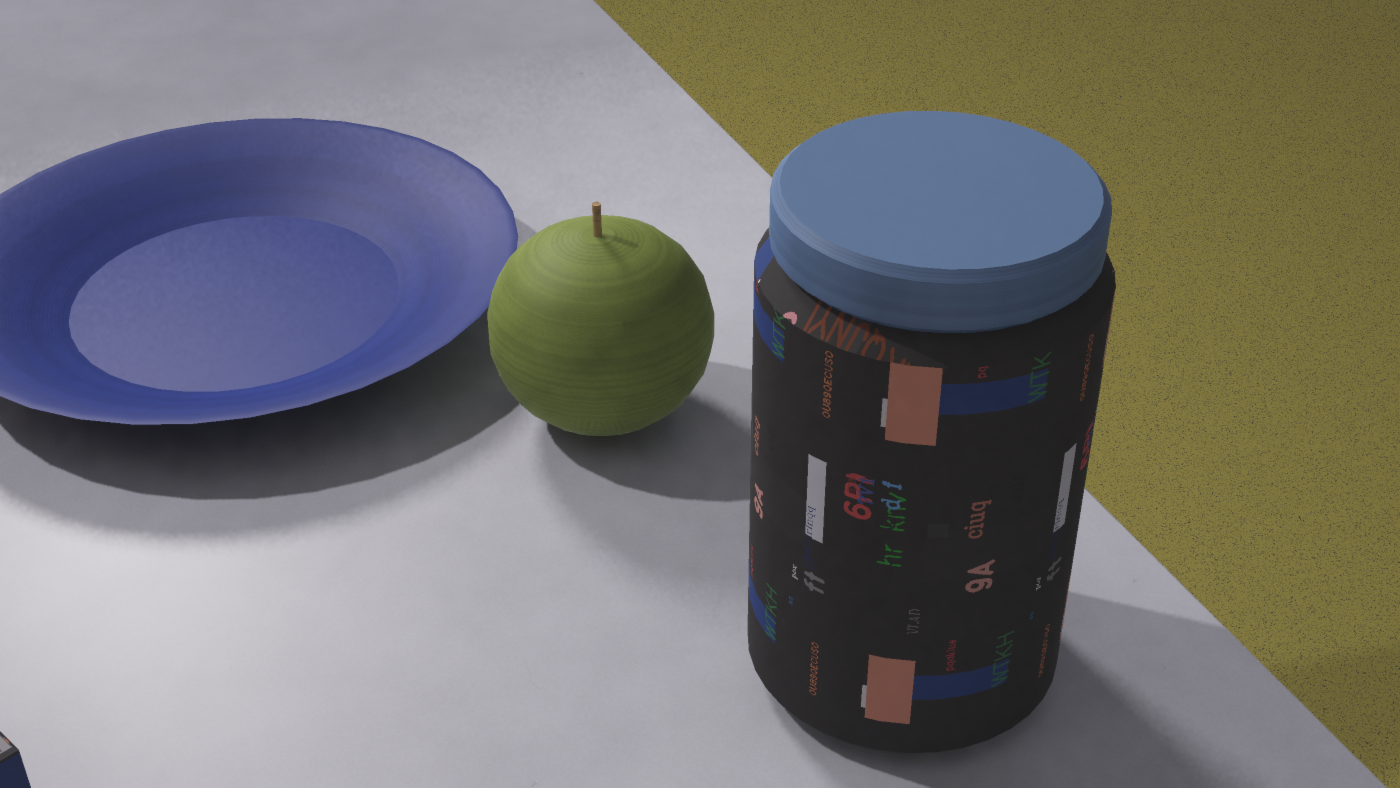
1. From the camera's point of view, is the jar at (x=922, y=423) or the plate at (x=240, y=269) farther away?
The plate sits farther back.
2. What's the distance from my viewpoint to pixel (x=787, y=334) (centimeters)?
Its depth is about 37.6cm.
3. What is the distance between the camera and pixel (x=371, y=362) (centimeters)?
Looks like 54.3cm.
